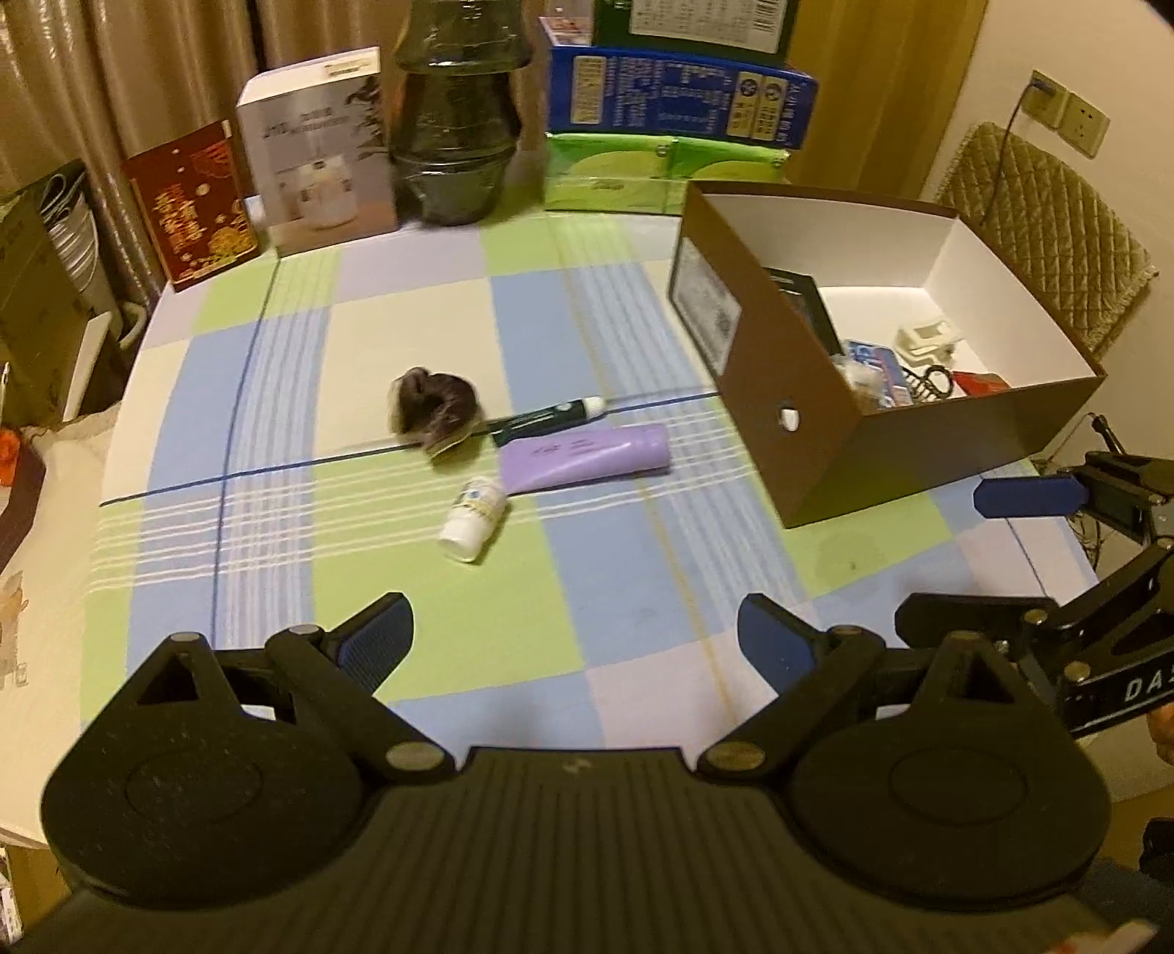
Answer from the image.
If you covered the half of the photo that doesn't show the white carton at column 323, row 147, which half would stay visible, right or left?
left
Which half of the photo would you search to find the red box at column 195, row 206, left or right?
left
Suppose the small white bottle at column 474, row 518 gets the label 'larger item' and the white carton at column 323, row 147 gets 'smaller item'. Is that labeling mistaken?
yes
